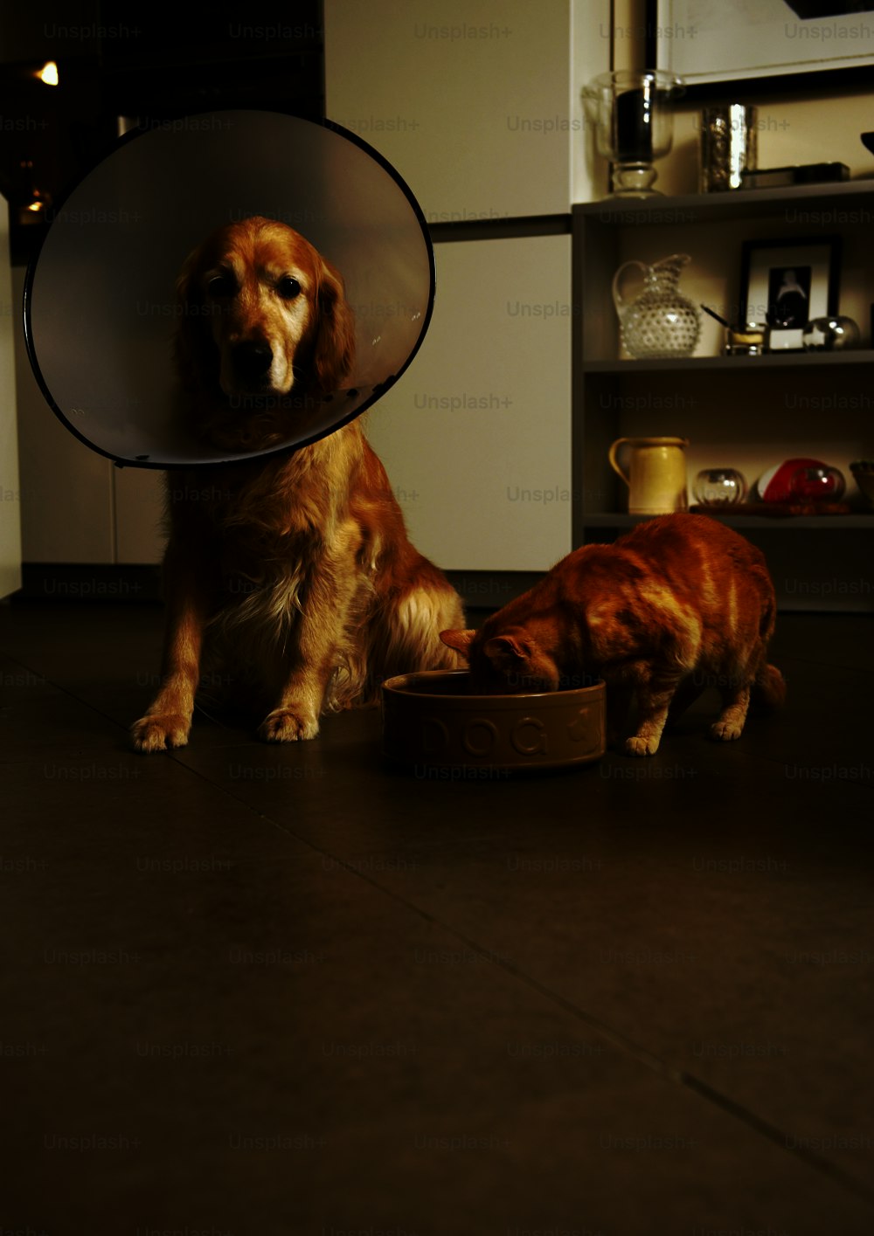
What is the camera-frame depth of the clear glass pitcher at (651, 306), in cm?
384.6
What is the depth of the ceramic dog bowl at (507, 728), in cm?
167.8
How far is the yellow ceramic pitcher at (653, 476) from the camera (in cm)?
377.9
